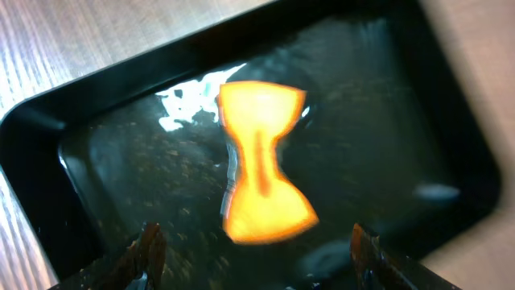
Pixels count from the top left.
Question: After going 100 mm forward, am I still short of the black tray near (32, 130)?
Answer: No.

Question: What lateral and vertical jog brings the TCP onto the line toward the black tray near (32, 130)? Measure in millimeters.
Answer: 130 mm left, 15 mm up.

